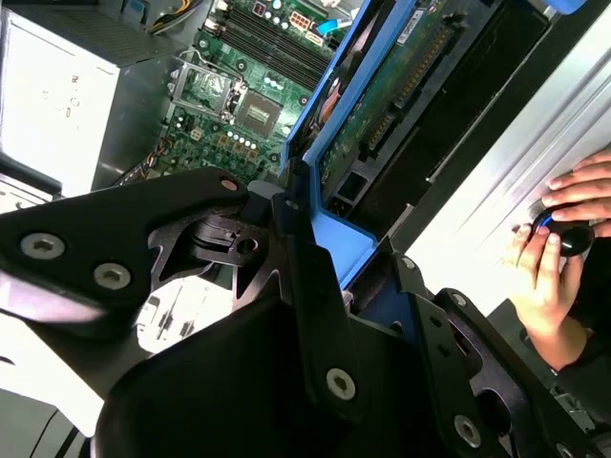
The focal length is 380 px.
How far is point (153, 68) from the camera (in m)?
0.331
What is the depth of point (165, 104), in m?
0.414
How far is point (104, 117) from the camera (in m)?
0.289
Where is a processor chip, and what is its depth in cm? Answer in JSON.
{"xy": [260, 112], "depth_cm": 41.7}
